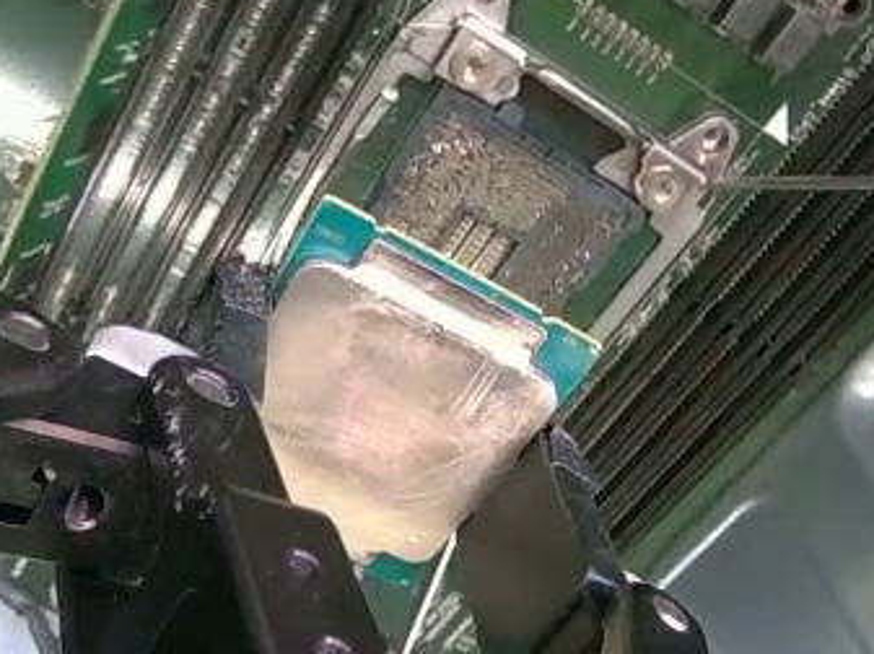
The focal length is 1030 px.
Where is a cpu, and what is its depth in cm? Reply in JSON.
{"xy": [403, 387], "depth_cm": 14.2}
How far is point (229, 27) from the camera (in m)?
0.193
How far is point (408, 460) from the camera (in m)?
0.150
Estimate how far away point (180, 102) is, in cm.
20.0
